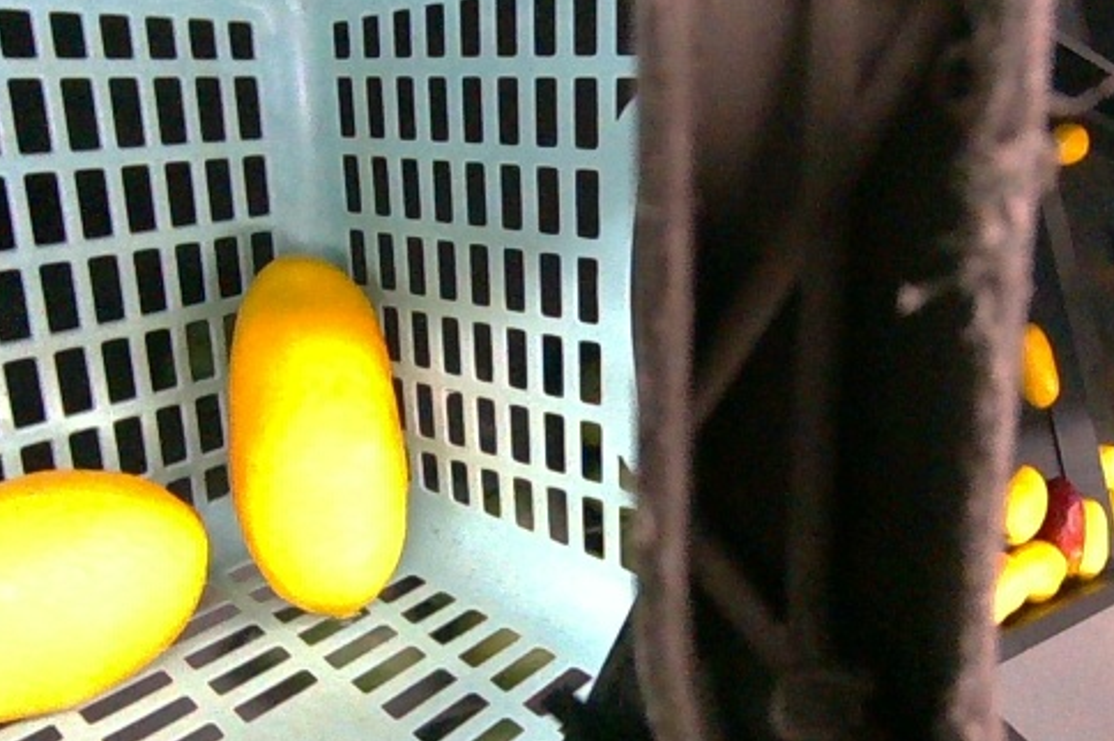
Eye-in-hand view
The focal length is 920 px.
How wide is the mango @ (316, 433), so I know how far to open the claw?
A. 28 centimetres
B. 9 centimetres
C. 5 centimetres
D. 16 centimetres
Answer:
C
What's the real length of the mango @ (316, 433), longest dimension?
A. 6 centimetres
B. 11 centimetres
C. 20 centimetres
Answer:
B
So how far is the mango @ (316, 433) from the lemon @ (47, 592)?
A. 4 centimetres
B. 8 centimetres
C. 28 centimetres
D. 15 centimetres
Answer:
B
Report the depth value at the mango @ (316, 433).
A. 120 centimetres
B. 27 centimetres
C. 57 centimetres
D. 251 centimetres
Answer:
B
